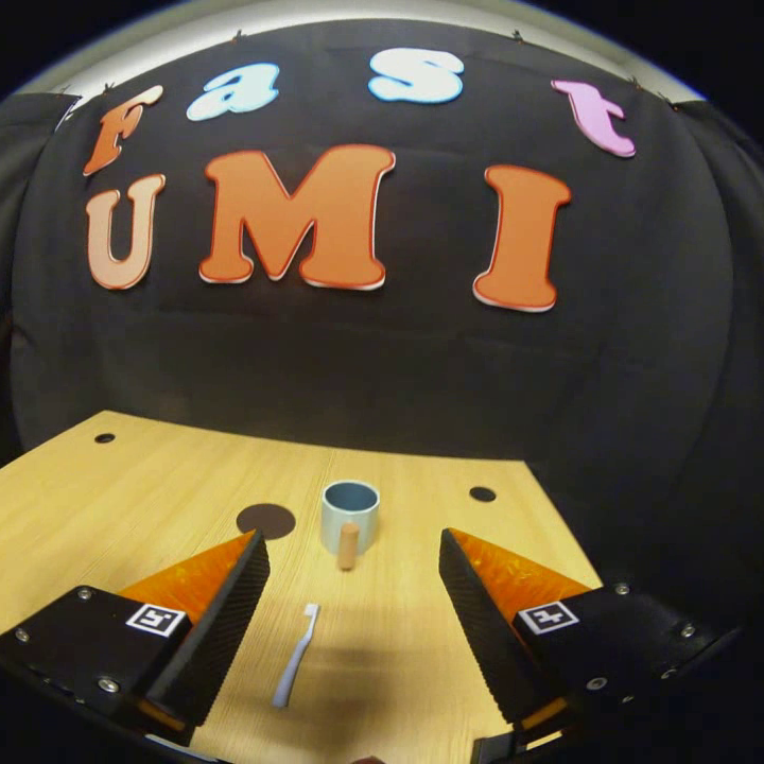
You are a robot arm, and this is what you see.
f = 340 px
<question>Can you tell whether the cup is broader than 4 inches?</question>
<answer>Nope.</answer>
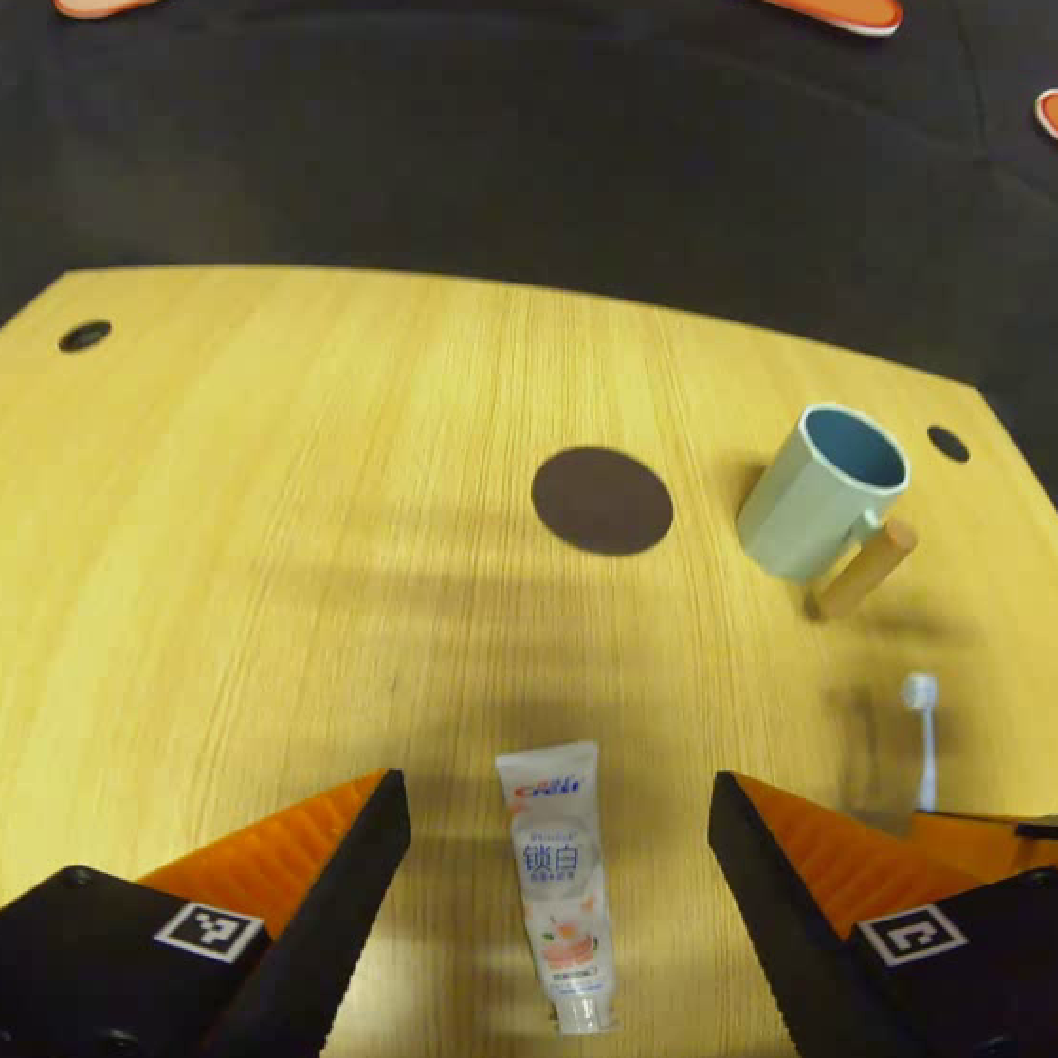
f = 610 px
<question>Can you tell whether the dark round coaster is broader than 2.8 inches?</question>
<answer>Yep.</answer>
